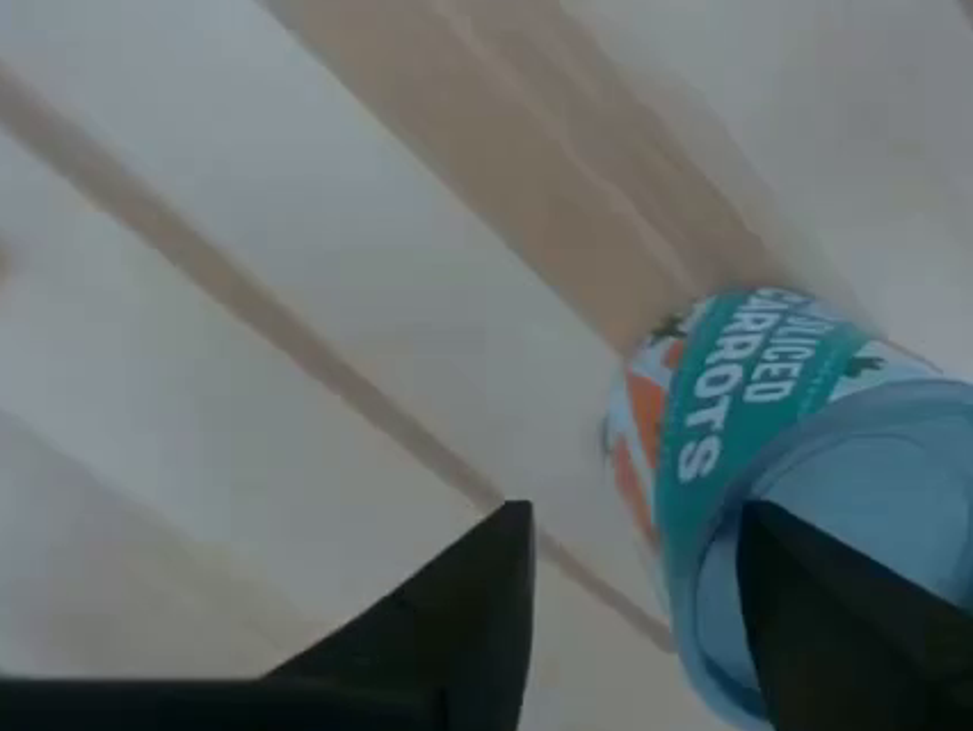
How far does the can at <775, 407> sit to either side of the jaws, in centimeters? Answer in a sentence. The lateral move that lines the hand up with the can at <775, 407> is 1.8 cm right.
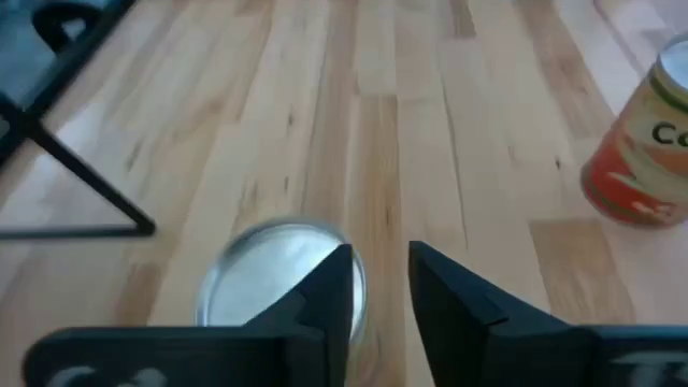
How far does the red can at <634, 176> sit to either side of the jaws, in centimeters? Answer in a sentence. The lateral move that lines the hand up with the red can at <634, 176> is 16.3 cm right.
